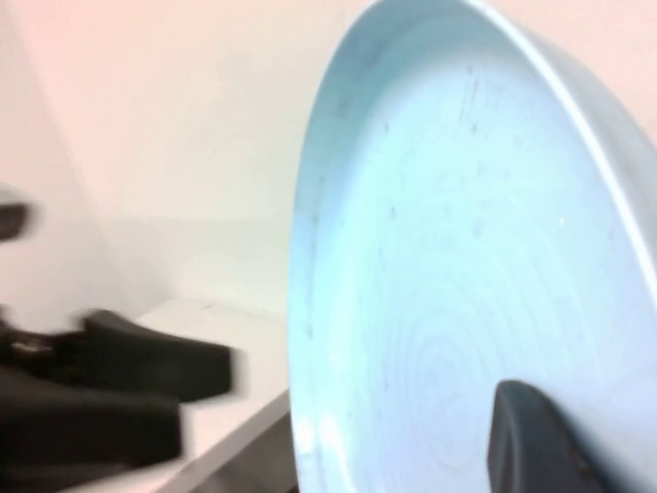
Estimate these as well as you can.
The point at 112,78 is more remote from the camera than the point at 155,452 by 77.8 centimeters.
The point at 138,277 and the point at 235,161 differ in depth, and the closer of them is the point at 235,161.
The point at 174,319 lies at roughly 123.4 centimeters from the camera.
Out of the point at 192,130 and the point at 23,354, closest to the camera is the point at 23,354.
